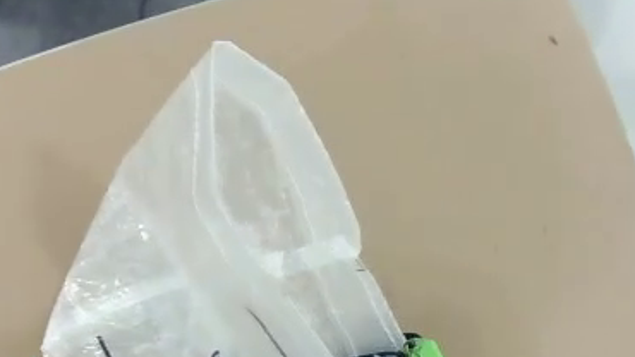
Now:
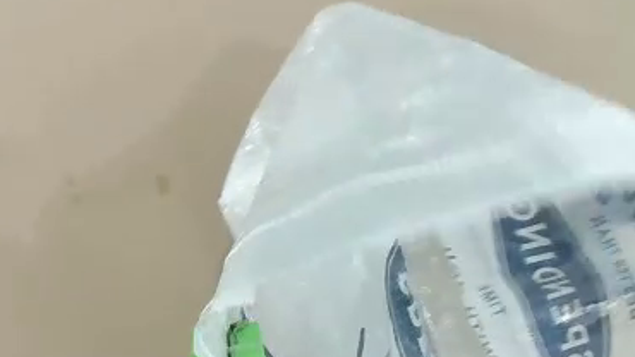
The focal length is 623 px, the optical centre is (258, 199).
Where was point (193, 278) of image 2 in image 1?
out of view
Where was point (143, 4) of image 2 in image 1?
out of view
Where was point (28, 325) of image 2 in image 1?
out of view
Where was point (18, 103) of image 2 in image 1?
out of view
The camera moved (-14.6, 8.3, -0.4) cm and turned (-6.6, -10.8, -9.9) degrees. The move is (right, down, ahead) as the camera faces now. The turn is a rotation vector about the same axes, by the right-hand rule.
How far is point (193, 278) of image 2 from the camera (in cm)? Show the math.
Same point in image 1: out of view, so can't triangulate
Depth by eye: about 38.7 cm
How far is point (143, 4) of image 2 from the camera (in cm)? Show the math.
Same point in image 1: out of view, so can't triangulate
Depth by eye: about 38.5 cm
